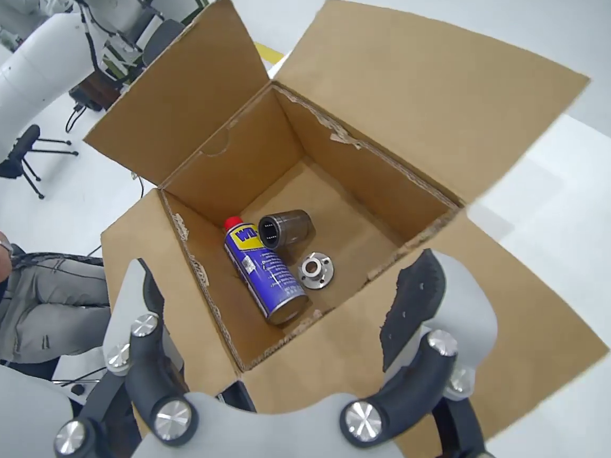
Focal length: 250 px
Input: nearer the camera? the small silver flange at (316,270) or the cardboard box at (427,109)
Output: the cardboard box
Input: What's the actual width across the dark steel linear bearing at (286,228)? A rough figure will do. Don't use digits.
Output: five centimetres
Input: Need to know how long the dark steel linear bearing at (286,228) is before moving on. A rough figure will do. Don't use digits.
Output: nine centimetres
